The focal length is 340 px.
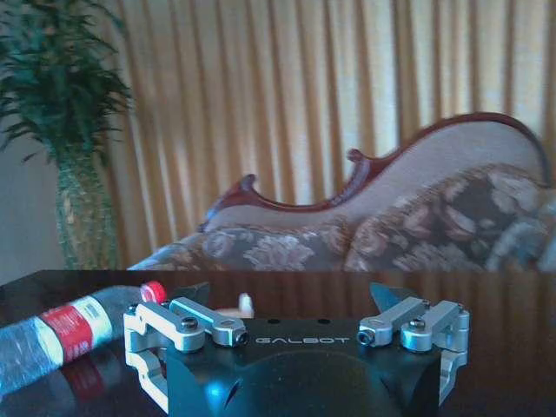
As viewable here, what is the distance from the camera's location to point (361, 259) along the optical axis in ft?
4.68

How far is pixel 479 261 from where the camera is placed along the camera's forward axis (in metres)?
1.27

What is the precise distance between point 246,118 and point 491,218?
1591 millimetres

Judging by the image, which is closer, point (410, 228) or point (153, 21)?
point (410, 228)

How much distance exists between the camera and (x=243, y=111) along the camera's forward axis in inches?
90.95

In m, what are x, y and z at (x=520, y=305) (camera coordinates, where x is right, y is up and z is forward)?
(0.294, -0.113, 0.402)

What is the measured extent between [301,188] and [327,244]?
0.84 m

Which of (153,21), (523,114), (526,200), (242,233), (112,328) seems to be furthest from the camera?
(153,21)

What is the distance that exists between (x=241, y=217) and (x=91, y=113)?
1034mm

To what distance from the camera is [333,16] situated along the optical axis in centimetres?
204.9

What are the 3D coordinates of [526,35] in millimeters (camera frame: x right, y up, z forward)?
(1377, 957, 1845)

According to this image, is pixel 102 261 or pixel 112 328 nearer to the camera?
pixel 112 328

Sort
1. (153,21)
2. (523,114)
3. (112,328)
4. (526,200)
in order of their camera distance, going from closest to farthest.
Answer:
1. (112,328)
2. (526,200)
3. (523,114)
4. (153,21)

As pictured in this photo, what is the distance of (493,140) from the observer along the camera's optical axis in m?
1.45

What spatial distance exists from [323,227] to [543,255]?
81.9 cm

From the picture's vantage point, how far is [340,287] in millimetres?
510

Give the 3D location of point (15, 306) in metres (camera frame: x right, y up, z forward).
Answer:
(-0.438, -0.162, 0.570)

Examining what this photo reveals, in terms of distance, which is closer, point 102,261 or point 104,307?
point 104,307

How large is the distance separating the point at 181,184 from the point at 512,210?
2060 mm

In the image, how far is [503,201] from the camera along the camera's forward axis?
49.61 inches

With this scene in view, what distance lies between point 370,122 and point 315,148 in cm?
37.5

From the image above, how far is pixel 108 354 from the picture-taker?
0.40 m

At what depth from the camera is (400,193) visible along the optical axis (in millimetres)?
1554
